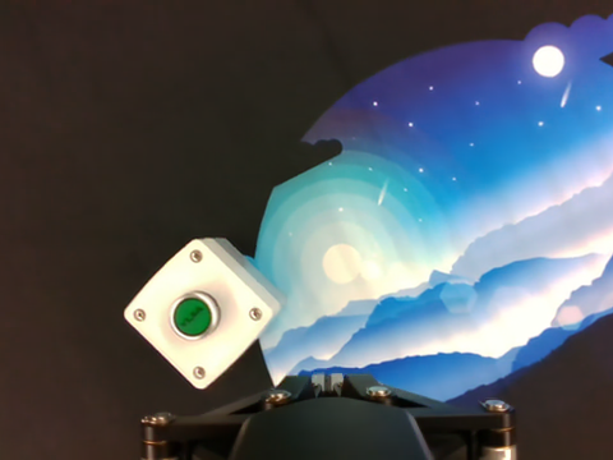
(1) What's the depth to the surface at x=52, y=265? (Unit: millimetres) Number only.
Solution: 452
(2) In the actual world, the surface at x=110, y=222 is how far from the surface at x=418, y=286? (Unit: millimetres) Number only.
Solution: 239
(3) What's the distance to the surface at x=178, y=87 from the camera position? (Unit: millimetres) Number only.
Solution: 443
(4) What's the depth of the surface at x=110, y=222 in this frame? (Unit: millimetres) Number only.
Solution: 448
(5) How far into the scene is the surface at x=581, y=245, counting from the camera? (Unit: millimetres) Number only.
Solution: 418
(6) Calculate the distance from the surface at x=178, y=87 to the surface at x=609, y=229. (Unit: millimetres) Number only.
Solution: 338
(7) How much distance lies between the surface at x=100, y=362 and the surface at x=52, y=265, point to point? (Unit: millimetres) Number only.
Solution: 83
